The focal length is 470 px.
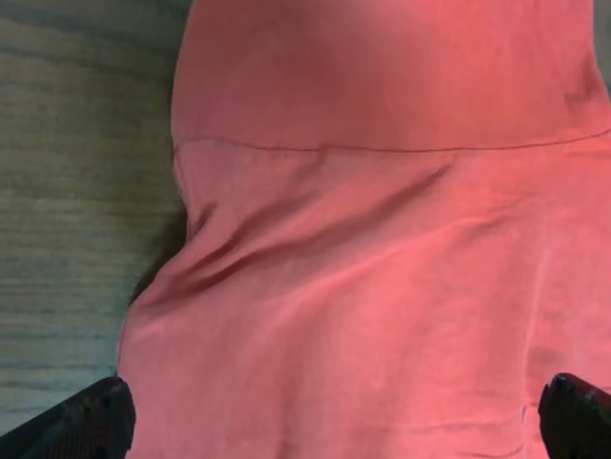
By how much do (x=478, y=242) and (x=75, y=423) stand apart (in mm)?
205

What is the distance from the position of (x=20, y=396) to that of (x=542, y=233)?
0.838 ft

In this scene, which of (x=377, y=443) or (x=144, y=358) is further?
(x=377, y=443)

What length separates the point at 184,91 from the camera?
0.678ft

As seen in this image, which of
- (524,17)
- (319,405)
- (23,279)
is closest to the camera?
(23,279)

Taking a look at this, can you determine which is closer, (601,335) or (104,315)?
(104,315)

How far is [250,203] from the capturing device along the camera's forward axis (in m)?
0.21

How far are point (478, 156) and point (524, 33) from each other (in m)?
0.07

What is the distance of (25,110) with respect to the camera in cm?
19.3

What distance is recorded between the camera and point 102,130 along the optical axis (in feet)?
0.65

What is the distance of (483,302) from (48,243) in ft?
0.67

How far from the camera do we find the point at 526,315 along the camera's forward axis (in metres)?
0.24

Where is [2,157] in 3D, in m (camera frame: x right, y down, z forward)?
(-0.119, -0.028, 0.191)

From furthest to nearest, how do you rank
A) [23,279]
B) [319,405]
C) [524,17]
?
[524,17] → [319,405] → [23,279]

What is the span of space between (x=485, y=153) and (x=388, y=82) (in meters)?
0.06

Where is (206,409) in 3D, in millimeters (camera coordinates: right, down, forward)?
(-43, 78, 204)

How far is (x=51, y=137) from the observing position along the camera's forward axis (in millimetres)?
195

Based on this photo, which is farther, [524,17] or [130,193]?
[524,17]

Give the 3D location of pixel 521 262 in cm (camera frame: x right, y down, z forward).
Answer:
(11.5, 1.8, 24.1)

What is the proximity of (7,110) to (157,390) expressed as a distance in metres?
0.13

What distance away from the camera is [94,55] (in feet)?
0.65

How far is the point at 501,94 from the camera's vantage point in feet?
0.79

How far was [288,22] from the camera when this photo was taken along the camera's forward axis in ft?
0.71
